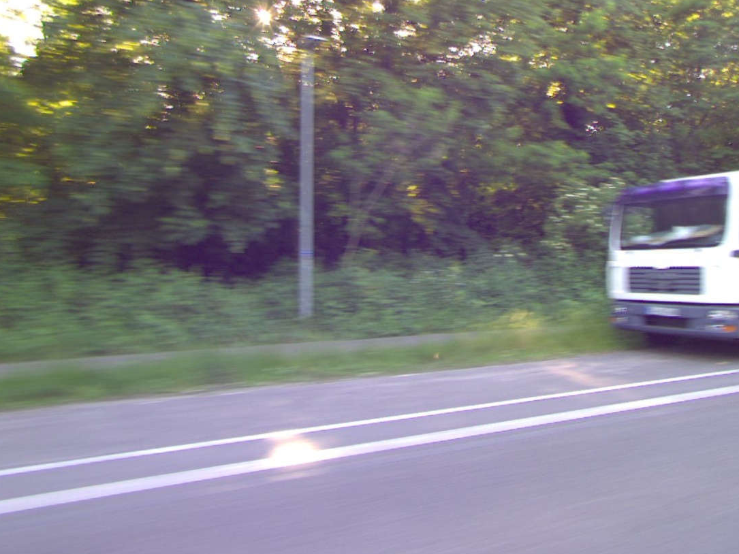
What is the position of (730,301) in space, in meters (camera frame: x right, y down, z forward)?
(4.98, 0.33, 9.14)

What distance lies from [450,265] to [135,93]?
7732mm

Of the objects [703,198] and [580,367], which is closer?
[580,367]

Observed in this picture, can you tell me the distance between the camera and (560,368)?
8491 millimetres

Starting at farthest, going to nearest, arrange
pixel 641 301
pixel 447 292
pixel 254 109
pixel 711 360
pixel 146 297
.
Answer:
1. pixel 447 292
2. pixel 254 109
3. pixel 146 297
4. pixel 641 301
5. pixel 711 360

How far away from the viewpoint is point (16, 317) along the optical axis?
11.2m

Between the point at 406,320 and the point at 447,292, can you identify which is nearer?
the point at 406,320

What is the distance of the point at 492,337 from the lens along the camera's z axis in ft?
33.8

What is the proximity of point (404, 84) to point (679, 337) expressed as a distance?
270 inches

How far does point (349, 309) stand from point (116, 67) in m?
6.72

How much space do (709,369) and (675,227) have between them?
2345 mm

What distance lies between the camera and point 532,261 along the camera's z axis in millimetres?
17432

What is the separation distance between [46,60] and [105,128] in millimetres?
2875

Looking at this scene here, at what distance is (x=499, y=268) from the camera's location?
16.4m

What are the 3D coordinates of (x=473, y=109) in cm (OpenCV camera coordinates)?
(243, -377, 1543)

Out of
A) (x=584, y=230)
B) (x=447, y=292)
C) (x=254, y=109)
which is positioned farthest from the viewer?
(x=584, y=230)

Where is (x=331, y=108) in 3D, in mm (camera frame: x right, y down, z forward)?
(-925, -3943, 16114)

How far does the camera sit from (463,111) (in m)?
14.8

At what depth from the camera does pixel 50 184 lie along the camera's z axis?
14752 mm

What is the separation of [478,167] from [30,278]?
36.0 feet

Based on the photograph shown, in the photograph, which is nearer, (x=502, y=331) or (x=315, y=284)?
(x=502, y=331)

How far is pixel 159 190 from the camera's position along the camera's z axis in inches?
580

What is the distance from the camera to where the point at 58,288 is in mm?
12019
